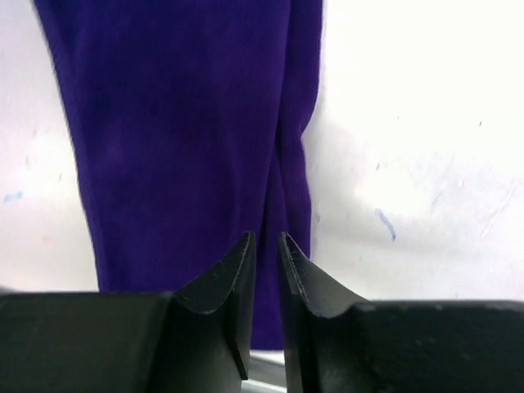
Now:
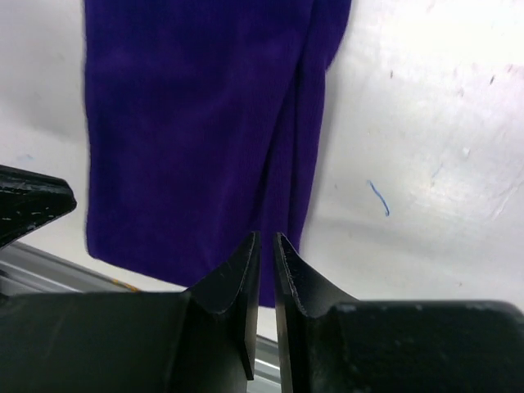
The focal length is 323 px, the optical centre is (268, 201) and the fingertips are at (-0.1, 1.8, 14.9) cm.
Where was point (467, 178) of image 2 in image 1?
[461, 204]
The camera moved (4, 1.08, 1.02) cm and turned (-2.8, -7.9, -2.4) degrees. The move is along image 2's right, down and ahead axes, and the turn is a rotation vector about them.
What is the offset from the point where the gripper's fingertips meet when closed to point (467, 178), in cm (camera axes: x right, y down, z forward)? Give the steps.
Same point in image 1: (461, 204)
Lens distortion: small
Corrected for the turn = (461, 204) rotated by (2.8, 7.9, 2.4) degrees = (527, 198)
Parallax in x = 527 − 467 = 60 px
Pixels from centre = 527 − 268 = 259 px
Depth = (focal length × move right − pixels from centre × move ahead) / parallax = (323 × 4 − 259 × 1.02) / 60 = (1292 − 264.18) / 60 = 1027.82 / 60 = 17.1 cm
Right of the camera = (x − centre x) × depth / focal length = (467 − 268) × 17.1 / 323 = 10.5 cm
Down from the camera = (y − centre y) × depth / focal length = (178 − 201) × 17.1 / 323 = -1.2 cm
From the fingertips = (right, down, depth) − fingertips = (10.5, -1.2, 17.1) − (-0.1, 1.8, 14.9) = (10.6, -3.0, 2.2) cm
Between the fingers? no
